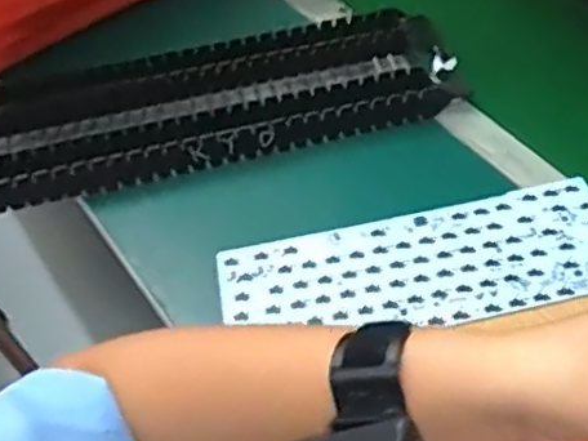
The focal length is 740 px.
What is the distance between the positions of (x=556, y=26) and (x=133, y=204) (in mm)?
457

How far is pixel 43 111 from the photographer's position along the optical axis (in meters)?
0.74

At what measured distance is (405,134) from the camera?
69.5 centimetres

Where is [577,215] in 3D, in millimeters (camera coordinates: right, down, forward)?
(231, -4, 577)

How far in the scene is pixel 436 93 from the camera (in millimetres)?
679

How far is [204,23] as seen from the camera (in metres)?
0.94

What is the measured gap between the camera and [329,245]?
598 mm

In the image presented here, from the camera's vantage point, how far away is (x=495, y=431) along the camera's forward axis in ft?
1.01

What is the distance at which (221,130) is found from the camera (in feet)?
2.19

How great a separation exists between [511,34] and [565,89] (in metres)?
0.08

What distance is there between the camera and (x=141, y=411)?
363 mm

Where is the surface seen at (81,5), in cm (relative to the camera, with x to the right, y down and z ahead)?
(-20.6, -21.4, 83.1)

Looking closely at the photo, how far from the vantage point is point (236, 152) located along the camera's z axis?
677 mm

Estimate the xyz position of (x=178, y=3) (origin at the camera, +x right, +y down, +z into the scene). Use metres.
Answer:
(-0.122, -0.243, 0.912)
